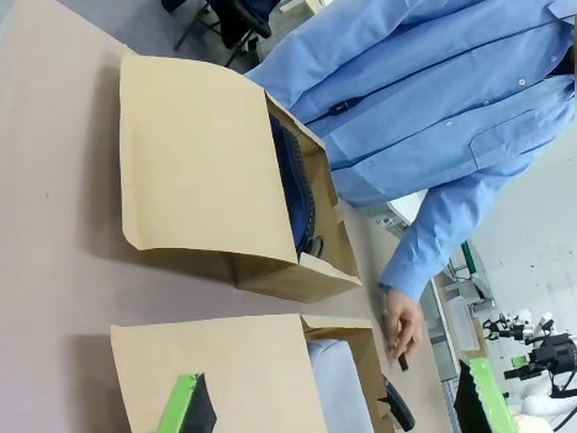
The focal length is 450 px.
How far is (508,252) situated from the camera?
322.1 centimetres

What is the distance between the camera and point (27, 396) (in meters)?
0.245

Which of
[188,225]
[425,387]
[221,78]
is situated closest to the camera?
[188,225]

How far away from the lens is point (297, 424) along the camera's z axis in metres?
0.361

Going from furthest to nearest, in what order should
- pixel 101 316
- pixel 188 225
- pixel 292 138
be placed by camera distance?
pixel 292 138 > pixel 188 225 > pixel 101 316

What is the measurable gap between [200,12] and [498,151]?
2.202 metres

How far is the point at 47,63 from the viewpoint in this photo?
1.192 ft

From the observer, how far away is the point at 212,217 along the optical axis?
0.401 metres

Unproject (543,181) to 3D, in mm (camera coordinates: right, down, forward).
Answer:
(2072, -318, 3251)

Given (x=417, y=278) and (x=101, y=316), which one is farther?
(x=417, y=278)

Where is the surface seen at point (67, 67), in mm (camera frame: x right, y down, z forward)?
(-217, -148, 386)

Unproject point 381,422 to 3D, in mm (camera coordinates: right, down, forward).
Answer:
(121, 272, 540)

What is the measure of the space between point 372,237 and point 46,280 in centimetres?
80.4

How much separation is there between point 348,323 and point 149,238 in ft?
0.876

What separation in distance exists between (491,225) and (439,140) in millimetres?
2952

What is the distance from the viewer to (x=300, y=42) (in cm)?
66.5

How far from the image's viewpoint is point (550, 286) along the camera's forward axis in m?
2.967

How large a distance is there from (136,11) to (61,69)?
1.862m

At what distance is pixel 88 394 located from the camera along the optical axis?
28.8 centimetres

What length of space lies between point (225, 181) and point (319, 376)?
0.723 ft

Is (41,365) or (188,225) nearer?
(41,365)

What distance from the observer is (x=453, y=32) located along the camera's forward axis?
0.617 m
